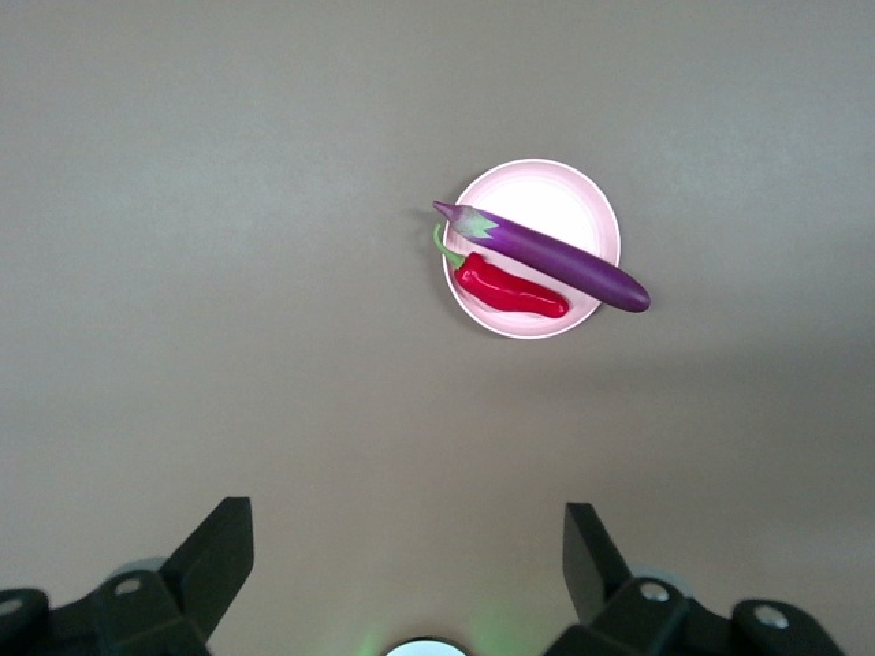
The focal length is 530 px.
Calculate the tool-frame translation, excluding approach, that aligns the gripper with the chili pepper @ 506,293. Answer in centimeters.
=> Right by 8.0 centimeters / up by 7.0 centimeters.
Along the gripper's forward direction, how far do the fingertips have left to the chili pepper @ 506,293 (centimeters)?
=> Around 42.5 centimeters.
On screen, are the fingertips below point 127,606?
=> No.
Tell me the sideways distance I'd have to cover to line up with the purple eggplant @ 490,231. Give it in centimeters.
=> Right by 6.0 centimeters.
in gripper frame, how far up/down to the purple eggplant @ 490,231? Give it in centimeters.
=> Up by 13.4 centimeters.
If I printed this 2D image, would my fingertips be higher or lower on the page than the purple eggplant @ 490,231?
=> Lower.
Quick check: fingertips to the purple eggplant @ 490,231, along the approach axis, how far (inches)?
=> Around 15.9 inches.
